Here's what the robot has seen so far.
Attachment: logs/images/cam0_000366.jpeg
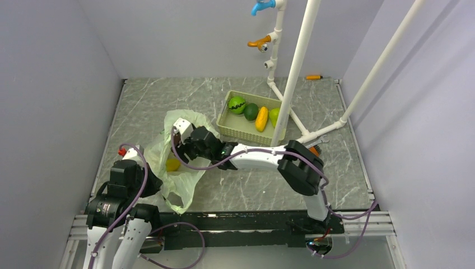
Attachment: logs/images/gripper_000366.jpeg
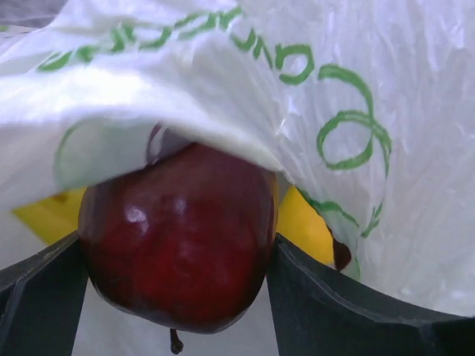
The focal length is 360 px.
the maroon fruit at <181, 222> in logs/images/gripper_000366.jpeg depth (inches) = 4.2
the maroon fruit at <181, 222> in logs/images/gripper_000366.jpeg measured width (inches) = 2.6
